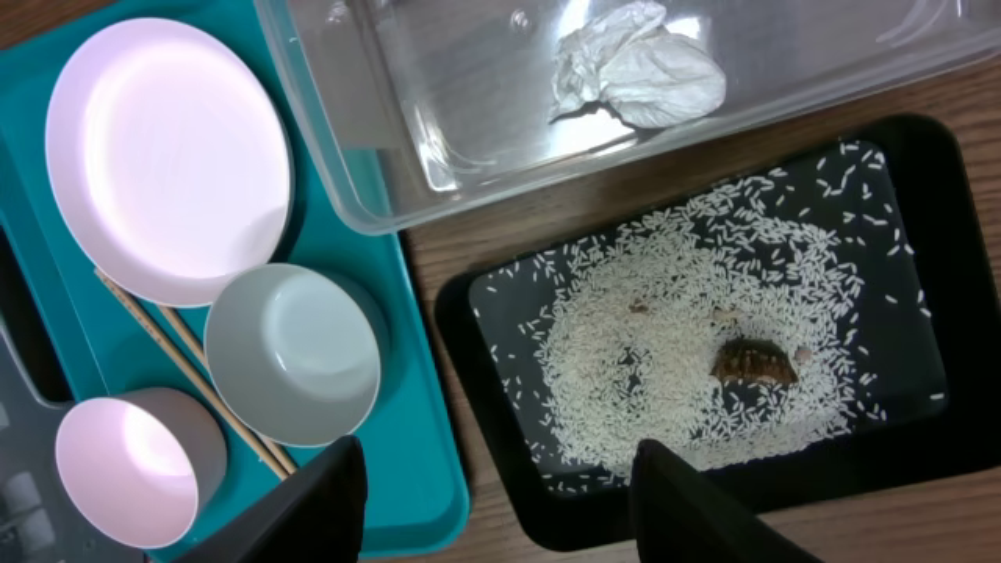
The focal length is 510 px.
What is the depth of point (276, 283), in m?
0.339
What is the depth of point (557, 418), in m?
0.335
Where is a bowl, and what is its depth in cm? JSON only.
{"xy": [290, 327], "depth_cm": 35.7}
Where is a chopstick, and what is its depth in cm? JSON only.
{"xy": [127, 299], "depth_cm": 37.7}
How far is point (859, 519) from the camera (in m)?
0.312
